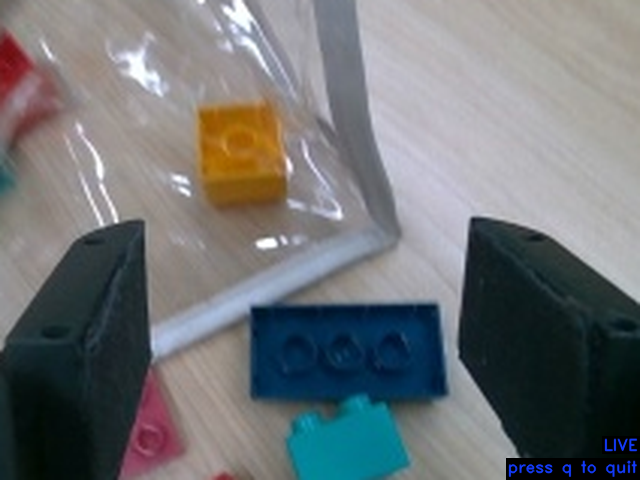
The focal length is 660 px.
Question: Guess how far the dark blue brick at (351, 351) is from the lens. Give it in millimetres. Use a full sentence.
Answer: The picture puts the dark blue brick at (351, 351) at a depth of 224 millimeters.

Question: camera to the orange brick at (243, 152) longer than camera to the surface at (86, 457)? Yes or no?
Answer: yes

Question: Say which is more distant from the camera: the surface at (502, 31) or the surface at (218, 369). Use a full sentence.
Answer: Comparing the surface at (502, 31) with the surface at (218, 369), the object at greater depth is the surface at (502, 31).

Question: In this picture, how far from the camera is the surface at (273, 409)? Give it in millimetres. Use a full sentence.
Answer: From the lens, the surface at (273, 409) is about 225 millimeters away.

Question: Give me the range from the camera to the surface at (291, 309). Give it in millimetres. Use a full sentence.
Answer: The estimated depth of the surface at (291, 309) from the camera is 224 millimeters.

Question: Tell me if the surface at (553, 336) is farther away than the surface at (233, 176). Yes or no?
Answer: no

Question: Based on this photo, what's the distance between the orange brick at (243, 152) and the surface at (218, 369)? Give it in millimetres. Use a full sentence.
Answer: The orange brick at (243, 152) and the surface at (218, 369) are 77 millimeters apart.

